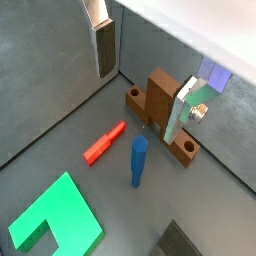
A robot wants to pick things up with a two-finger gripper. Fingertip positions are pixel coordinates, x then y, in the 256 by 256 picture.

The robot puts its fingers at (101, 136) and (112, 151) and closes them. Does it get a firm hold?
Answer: Yes

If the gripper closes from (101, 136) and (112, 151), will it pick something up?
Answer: Yes

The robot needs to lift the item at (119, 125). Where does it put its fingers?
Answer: [[98, 137], [112, 154]]

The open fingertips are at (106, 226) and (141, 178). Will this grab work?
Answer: No

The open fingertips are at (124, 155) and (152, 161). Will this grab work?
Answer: Yes

